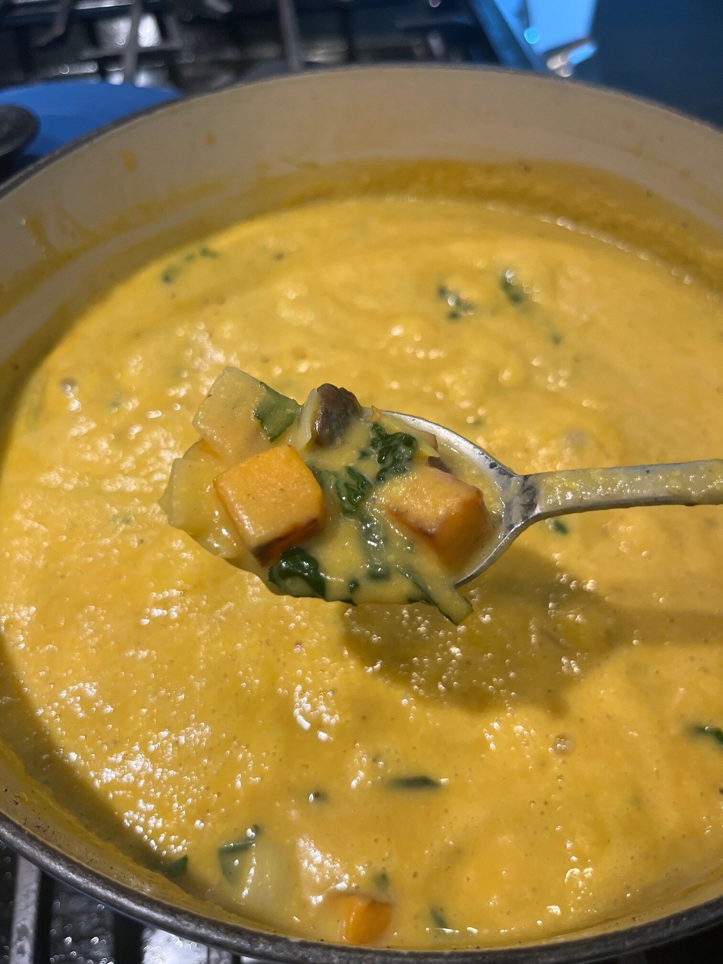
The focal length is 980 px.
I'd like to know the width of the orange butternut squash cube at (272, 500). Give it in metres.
0.018 m.

